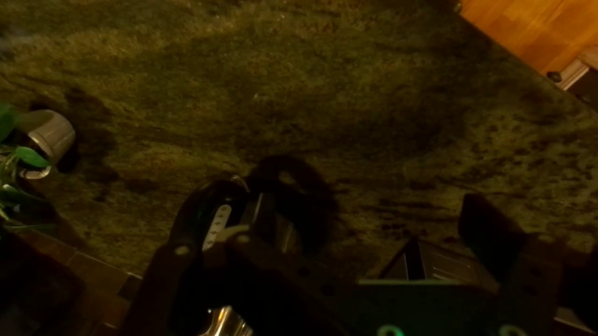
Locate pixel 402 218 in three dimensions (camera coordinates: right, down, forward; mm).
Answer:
(142, 69, 481)

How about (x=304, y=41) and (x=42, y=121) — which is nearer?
(x=304, y=41)

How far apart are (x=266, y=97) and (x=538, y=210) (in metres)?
0.377

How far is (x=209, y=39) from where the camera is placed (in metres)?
0.377

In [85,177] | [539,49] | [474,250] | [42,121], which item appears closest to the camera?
[474,250]

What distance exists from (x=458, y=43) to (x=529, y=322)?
13.17 inches

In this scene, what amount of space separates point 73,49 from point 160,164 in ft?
0.562

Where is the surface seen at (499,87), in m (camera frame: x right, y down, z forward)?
(0.209, -0.087, 0.364)

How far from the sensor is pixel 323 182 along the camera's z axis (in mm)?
465

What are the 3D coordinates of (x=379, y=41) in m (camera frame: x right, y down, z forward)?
(0.080, -0.132, 0.354)

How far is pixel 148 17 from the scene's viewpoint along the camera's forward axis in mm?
373

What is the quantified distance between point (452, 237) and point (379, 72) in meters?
0.267

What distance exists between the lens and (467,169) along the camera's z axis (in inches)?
16.70

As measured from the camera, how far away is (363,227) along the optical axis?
1.644 feet

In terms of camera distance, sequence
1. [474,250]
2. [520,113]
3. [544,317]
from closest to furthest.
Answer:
[544,317], [474,250], [520,113]

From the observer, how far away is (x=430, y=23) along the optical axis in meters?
0.338

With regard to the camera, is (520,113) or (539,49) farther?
(520,113)

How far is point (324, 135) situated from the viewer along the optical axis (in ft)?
1.392

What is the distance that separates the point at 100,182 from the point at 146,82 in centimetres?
20.2

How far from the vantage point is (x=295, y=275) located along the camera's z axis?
0.090 metres

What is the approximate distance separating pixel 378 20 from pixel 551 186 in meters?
0.296

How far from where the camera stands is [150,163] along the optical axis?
19.19 inches

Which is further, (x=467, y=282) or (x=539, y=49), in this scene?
(x=467, y=282)
